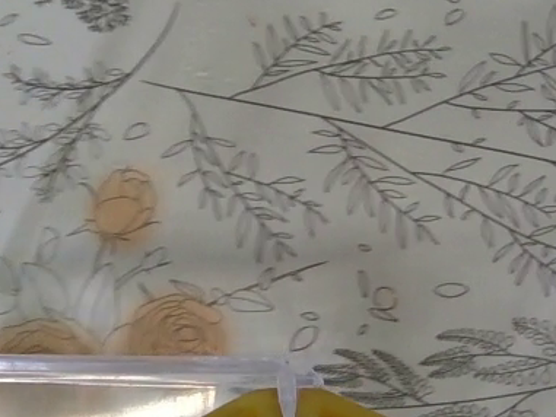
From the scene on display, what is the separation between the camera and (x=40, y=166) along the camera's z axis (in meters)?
0.16

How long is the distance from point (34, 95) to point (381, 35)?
0.314 feet

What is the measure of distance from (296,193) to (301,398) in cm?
7.0

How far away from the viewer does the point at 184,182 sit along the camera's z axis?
0.15 meters

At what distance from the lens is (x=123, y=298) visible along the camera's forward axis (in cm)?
15.6

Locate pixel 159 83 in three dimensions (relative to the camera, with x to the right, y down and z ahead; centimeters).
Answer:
(-3.2, -3.3, 15.3)

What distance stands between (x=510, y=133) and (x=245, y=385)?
9.5 centimetres

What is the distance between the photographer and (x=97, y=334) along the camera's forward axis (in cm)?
15.8

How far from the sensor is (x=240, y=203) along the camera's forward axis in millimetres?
151

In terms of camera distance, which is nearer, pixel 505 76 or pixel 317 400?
pixel 317 400

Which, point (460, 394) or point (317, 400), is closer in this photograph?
point (317, 400)

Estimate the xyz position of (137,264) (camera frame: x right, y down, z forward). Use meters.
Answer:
(-0.038, 0.015, 0.155)

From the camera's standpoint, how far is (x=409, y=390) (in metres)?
0.15

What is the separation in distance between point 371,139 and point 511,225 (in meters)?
0.04

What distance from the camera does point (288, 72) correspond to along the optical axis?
0.15 m

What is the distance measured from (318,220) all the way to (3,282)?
0.09 m

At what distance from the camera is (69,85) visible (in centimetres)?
15.6

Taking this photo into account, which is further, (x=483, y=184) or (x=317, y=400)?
(x=483, y=184)

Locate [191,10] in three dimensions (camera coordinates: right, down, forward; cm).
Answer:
(-2.3, -5.2, 15.1)

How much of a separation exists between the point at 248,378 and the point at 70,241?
6.2cm

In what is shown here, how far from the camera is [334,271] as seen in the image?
14.8 cm
